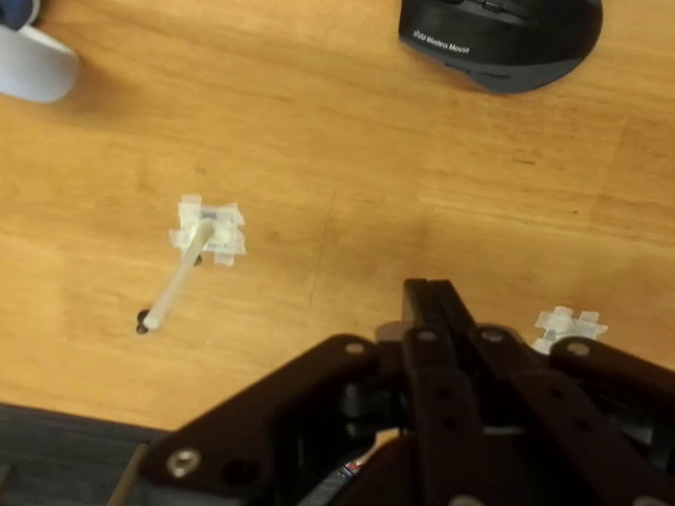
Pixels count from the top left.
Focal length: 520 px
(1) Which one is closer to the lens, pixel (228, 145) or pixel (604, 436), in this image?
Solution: Pixel (604, 436).
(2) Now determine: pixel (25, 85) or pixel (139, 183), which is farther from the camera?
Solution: Pixel (139, 183).
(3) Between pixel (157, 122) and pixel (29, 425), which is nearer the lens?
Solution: Pixel (157, 122).
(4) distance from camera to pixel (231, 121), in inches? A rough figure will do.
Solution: 12 in.
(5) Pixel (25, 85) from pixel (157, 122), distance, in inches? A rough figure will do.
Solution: 3 in.
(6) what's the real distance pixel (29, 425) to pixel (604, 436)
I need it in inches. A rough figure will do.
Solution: 65 in.
